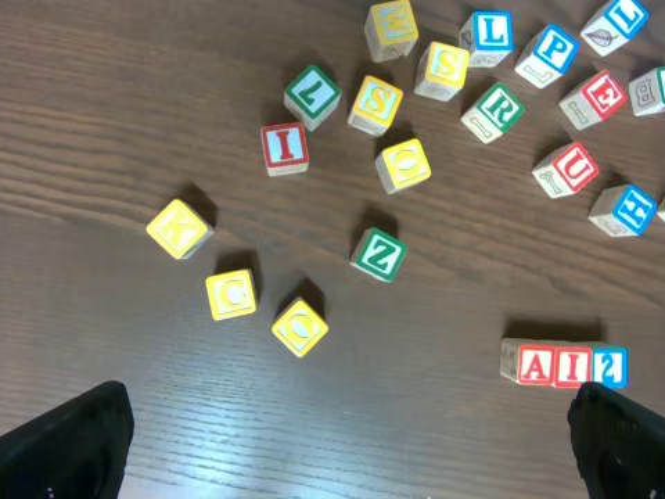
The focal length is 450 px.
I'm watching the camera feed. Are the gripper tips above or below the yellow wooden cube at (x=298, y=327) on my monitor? below
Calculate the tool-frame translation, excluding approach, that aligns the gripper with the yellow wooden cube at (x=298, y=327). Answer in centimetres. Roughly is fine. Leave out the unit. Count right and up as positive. -3, -11
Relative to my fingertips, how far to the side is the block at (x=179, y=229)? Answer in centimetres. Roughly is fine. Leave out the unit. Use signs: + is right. -11
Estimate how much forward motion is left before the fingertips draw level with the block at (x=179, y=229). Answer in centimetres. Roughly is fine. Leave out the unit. 21
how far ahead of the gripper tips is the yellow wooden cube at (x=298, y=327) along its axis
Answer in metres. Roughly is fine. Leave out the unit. 0.19
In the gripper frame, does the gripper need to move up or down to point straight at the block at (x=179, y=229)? down
